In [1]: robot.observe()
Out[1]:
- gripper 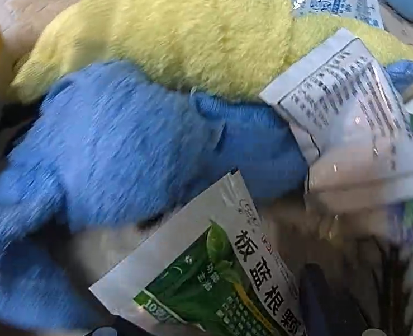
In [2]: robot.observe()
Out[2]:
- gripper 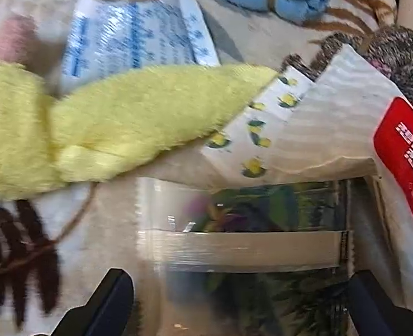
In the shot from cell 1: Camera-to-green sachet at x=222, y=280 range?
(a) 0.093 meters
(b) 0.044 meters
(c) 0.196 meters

a

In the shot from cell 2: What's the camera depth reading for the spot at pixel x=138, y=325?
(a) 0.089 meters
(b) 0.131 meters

b

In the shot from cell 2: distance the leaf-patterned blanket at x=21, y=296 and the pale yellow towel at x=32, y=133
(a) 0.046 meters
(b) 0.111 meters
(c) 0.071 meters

c

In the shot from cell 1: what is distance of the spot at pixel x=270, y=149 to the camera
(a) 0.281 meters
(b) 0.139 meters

b

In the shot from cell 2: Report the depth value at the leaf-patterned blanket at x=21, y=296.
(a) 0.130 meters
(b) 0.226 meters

a

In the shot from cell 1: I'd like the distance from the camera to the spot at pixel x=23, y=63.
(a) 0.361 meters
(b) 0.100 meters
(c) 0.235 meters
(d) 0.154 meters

d

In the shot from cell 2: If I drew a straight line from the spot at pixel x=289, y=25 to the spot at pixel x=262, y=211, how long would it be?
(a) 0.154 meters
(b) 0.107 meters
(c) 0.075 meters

a

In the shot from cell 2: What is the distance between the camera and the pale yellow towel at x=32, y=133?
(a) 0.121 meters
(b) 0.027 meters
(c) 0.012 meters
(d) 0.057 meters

a

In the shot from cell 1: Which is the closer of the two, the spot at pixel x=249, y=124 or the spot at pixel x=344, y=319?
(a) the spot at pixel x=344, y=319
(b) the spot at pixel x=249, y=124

a

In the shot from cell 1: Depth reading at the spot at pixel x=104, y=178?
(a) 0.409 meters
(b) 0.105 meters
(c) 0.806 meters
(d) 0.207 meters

b

